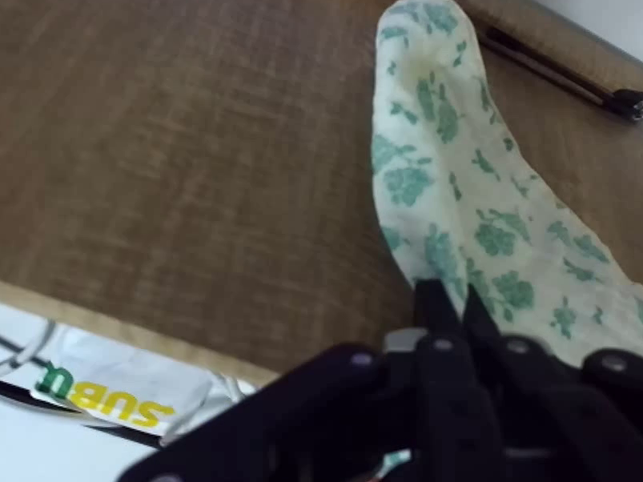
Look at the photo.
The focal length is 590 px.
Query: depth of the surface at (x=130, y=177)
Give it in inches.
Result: 6.4 in
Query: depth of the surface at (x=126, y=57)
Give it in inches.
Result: 7.4 in
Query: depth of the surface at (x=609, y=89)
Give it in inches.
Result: 12.6 in
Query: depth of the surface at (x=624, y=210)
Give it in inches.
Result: 10.8 in
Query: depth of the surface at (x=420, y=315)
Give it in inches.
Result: 5.9 in
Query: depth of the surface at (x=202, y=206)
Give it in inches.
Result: 6.5 in
